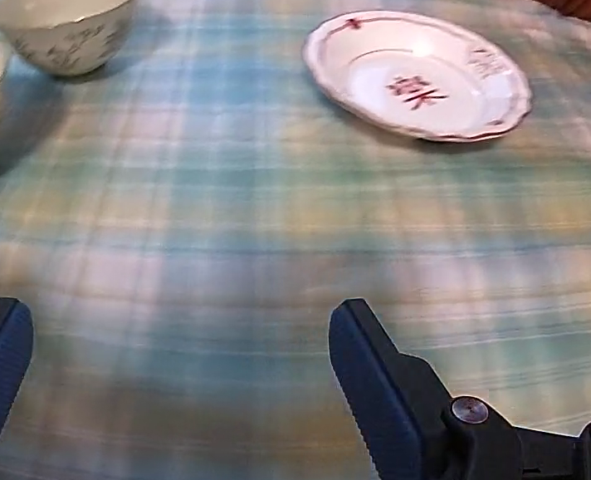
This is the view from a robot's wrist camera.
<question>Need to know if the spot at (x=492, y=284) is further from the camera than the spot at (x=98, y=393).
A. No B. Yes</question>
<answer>B.</answer>
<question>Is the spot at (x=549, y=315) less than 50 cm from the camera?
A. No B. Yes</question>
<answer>B.</answer>
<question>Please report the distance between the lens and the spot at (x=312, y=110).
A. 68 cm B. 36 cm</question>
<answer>B.</answer>
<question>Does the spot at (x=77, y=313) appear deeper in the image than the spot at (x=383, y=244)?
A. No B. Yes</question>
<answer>A.</answer>
